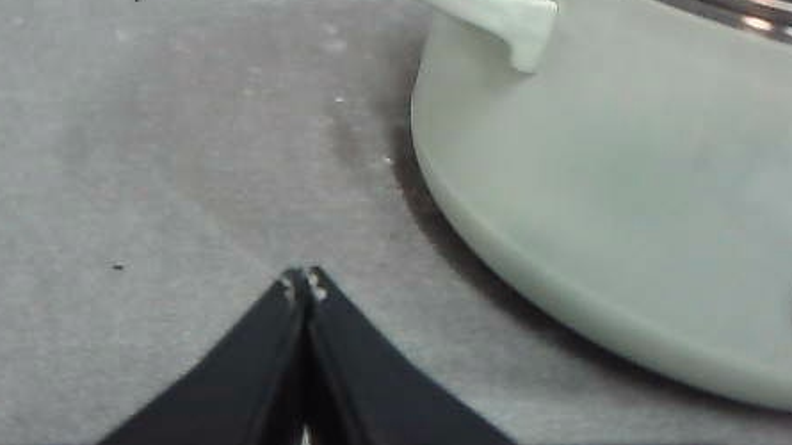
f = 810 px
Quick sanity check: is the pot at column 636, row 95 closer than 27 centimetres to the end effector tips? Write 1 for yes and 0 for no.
1
